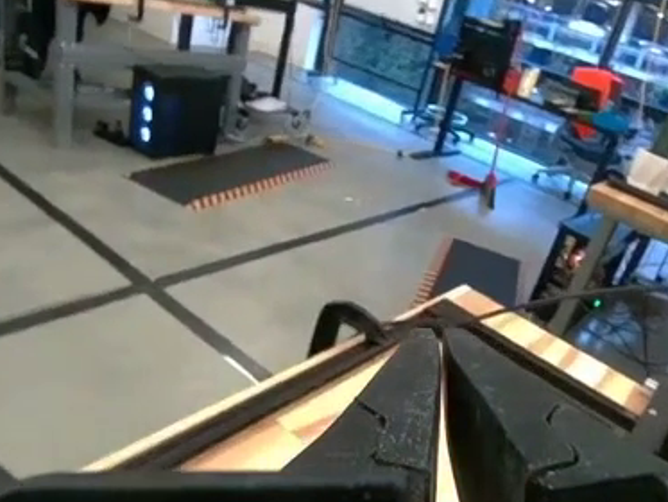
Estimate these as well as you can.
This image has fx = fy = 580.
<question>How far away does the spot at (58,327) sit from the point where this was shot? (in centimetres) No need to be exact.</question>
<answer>209 centimetres</answer>
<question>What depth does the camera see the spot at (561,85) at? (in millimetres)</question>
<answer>4460 millimetres</answer>
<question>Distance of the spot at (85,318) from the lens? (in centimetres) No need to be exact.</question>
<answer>217 centimetres</answer>
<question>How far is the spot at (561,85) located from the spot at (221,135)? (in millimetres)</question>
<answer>2658 millimetres</answer>
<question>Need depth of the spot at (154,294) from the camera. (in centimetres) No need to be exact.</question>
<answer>240 centimetres</answer>
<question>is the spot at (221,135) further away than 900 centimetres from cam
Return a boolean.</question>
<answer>False</answer>
